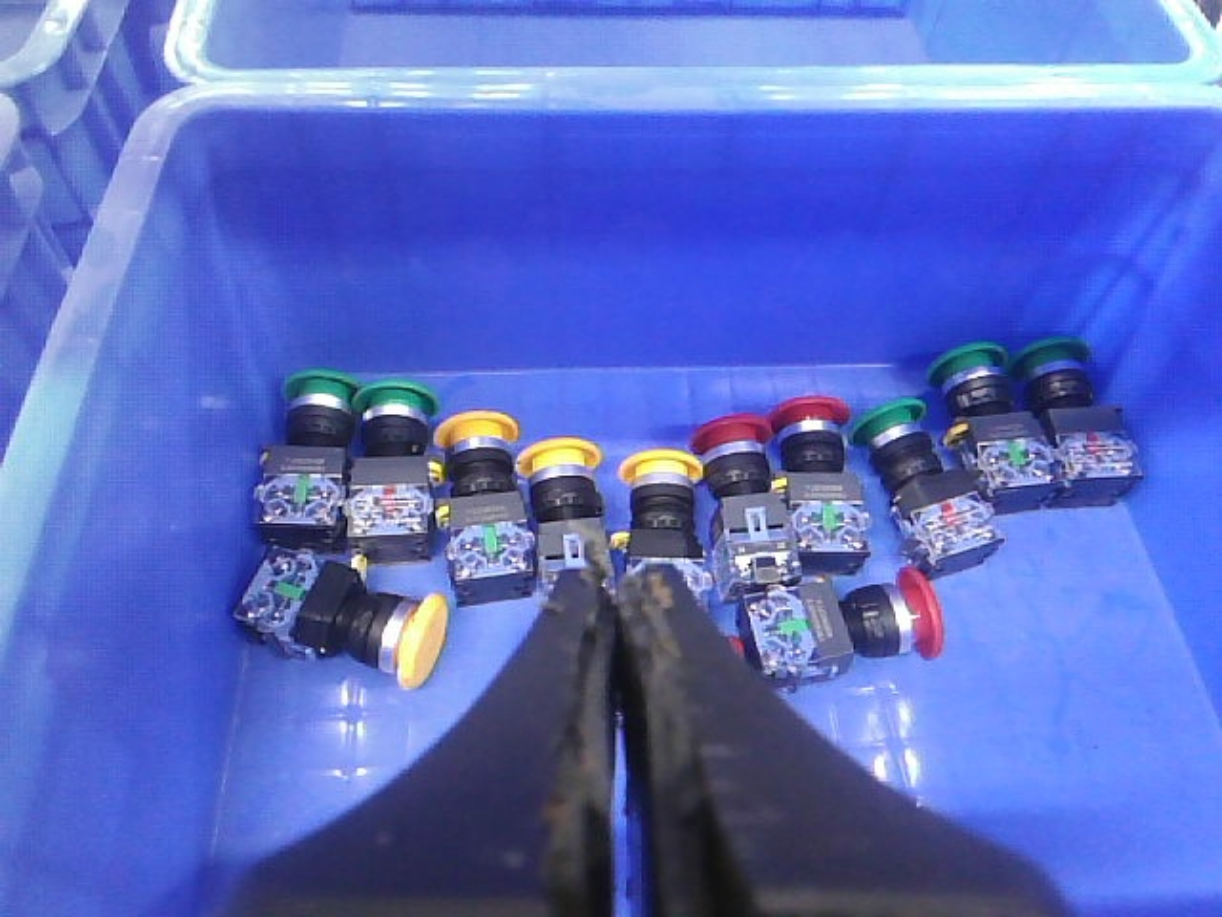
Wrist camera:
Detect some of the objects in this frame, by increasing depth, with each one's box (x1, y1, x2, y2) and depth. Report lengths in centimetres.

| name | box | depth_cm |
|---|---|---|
| blue plastic bin | [0, 96, 71, 457] | 34.0 |
| blue plastic bin | [0, 0, 168, 258] | 37.2 |
| blue plastic bin | [0, 86, 1222, 917] | 41.8 |

